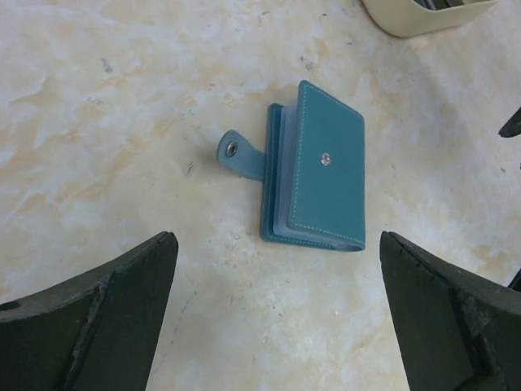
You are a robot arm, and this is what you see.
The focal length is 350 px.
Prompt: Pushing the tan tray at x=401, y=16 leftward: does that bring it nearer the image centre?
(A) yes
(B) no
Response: A

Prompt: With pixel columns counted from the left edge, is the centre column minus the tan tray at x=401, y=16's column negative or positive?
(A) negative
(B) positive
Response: A

